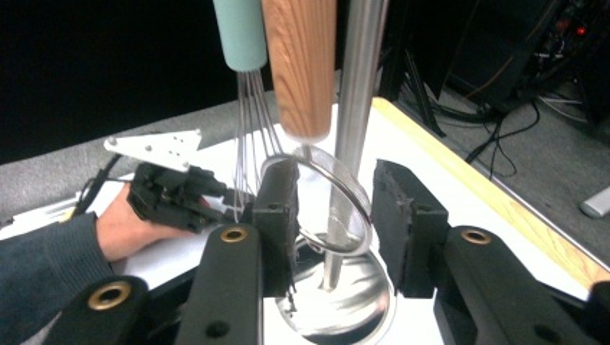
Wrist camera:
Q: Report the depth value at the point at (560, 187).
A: About 1.273 metres.
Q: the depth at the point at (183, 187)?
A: About 0.347 metres.
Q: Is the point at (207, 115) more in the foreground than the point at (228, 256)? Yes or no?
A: No.
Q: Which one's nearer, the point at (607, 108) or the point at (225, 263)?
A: The point at (225, 263).
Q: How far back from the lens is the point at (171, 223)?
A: About 0.323 metres.
